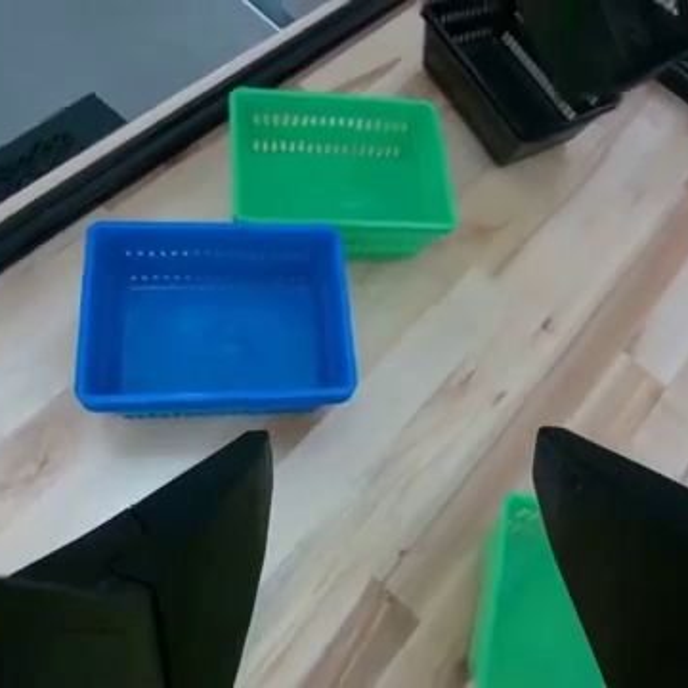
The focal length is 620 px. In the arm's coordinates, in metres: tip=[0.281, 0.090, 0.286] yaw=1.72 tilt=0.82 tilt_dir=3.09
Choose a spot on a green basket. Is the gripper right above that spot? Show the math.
Green basket: pixel (337, 161)
Where the gripper would land: (261, 591)
Gap right in the picture ≈ 0.040 m
Gap up in the picture ≈ 0.324 m
Picture right, in the arm's axes = (cos(yaw), sin(yaw)) = (cos(1.72), sin(1.72)) = (-0.149, 0.989)
Picture up, in the arm's axes = (-sin(yaw), cos(yaw)) = (-0.989, -0.149)
Move = gap right × picture right + gap up × picture up = 0.040 × (-0.149, 0.989) + 0.324 × (-0.989, -0.149) = (-0.326, -0.009) m
Goal = tip + move = (0.281, 0.090) + (-0.326, -0.009) = (-0.045, 0.081) m
Length of the move = √((-0.326)² + (-0.009)²) = 0.326 m
Lined up (within 0.02 m)? 0.326 ≥ 0.02, so no
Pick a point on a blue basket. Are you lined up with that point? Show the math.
Blue basket: pixel (215, 335)
Where the gripper would land: (261, 591)
Gap right in the picture ≈ -0.043 m
Gap up in the picture ≈ 0.161 m
Picture right, in the arm's axes = (cos(yaw), sin(yaw)) = (cos(1.72), sin(1.72)) = (-0.149, 0.989)
Picture up, in the arm's axes = (-sin(yaw), cos(yaw)) = (-0.989, -0.149)
Move = gap right × picture right + gap up × picture up = -0.043 × (-0.149, 0.989) + 0.161 × (-0.989, -0.149) = (-0.153, -0.067) m
Goal = tip + move = (0.281, 0.090) + (-0.153, -0.067) = (0.128, 0.023) m
Length of the move = √((-0.153)² + (-0.067)²) = 0.167 m
Lined up (within 0.02 m)? 0.167 ≥ 0.02, so no
